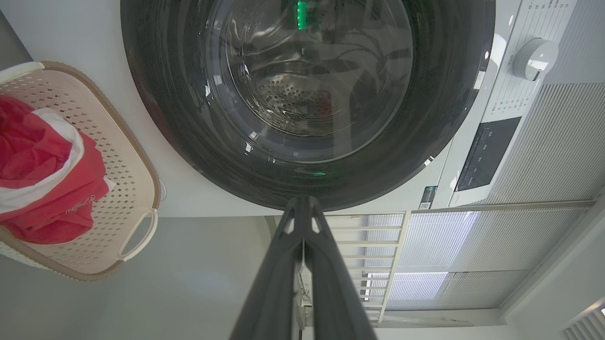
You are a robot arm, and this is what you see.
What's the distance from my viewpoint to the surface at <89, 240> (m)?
~0.38 meters

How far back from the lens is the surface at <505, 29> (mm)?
~295 millimeters

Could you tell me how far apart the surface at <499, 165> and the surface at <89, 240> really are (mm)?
~740 millimeters

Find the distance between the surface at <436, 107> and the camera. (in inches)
~13 inches

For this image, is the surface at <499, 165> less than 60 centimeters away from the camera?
yes

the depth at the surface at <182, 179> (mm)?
~462 millimeters

